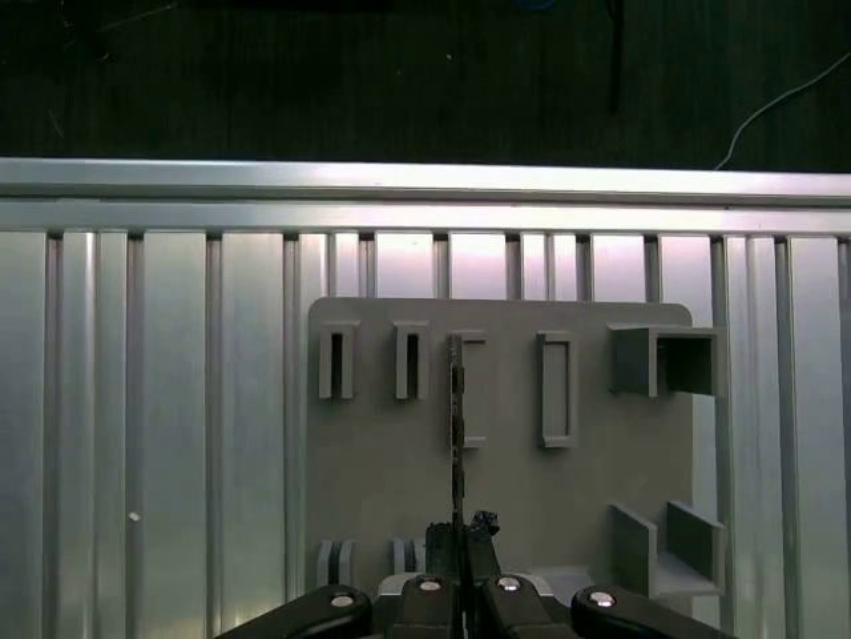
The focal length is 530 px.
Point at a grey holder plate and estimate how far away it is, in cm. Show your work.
Position in the image: (580, 465)
Edges: (307, 444), (690, 451)
Apparent span = √((690 − 307)² + (451 − 444)²) = 383 px
Real span ≈ 20.4 cm
Depth = focal length × real span / apparent span = 530 × 20.4 / 383 = 28.2 cm
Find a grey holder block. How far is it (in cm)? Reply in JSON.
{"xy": [689, 360], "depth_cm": 26.5}
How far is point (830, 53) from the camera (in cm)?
124.0
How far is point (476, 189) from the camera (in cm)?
28.4
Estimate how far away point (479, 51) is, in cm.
113.4
